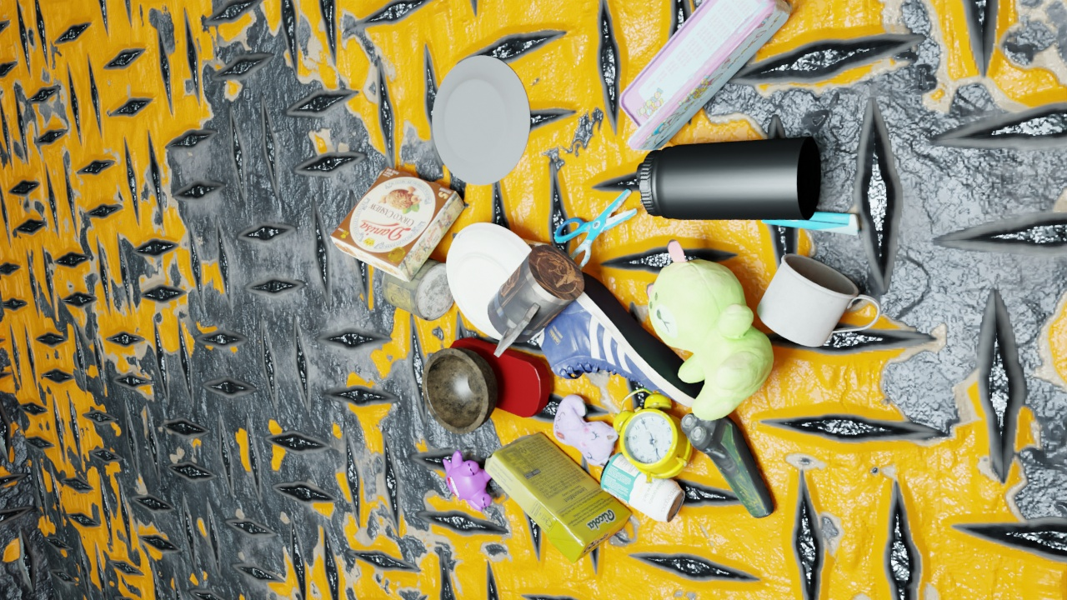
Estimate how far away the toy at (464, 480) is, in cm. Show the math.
Edge pixels: (444, 458), (489, 505)
Actual size ~ 10.0 cm
Apparent size = sqrt((489 - 444)**2 + (505 - 458)**2) = 65 px
Focal length ~ 760 px
Distance from the camera = focal length * actual size / apparent size = 760 * 10.0 / 65 = 116.9 cm
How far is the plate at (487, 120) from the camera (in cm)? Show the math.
Edge pixels: (480, 55), (480, 184)
Actual size ~ 18.2 cm
Apparent size = 184 - 55 = 129 px
Distance from the camera = focal length * actual size / apparent size = 760 * 18.2 / 129 = 107.2 cm
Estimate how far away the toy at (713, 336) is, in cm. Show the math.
Edge pixels: (669, 242), (742, 401)
Actual size ~ 19.8 cm
Apparent size = sqrt((742 - 669)**2 + (401 - 242)**2) = 175 px
Distance from the camera = focal length * actual size / apparent size = 760 * 19.8 / 175 = 86.0 cm
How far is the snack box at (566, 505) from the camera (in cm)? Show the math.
Edge pixels: (508, 443), (605, 540)
Actual size ~ 18.3 cm
Apparent size = sqrt((605 - 508)**2 + (540 - 443)**2) = 137 px
Distance from the camera = focal length * actual size / apparent size = 760 * 18.3 / 137 = 101.5 cm
